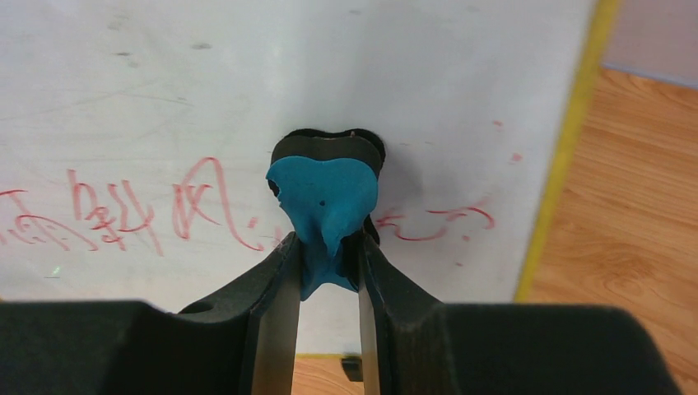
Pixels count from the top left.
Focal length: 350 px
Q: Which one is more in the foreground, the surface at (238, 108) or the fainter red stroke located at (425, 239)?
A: The surface at (238, 108), I think.
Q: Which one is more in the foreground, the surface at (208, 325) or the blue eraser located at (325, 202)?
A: The surface at (208, 325), I think.
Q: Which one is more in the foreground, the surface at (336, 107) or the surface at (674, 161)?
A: The surface at (336, 107), I think.
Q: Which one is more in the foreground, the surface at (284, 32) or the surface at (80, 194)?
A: The surface at (284, 32), I think.
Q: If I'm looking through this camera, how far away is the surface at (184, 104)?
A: Close to 12.6cm.
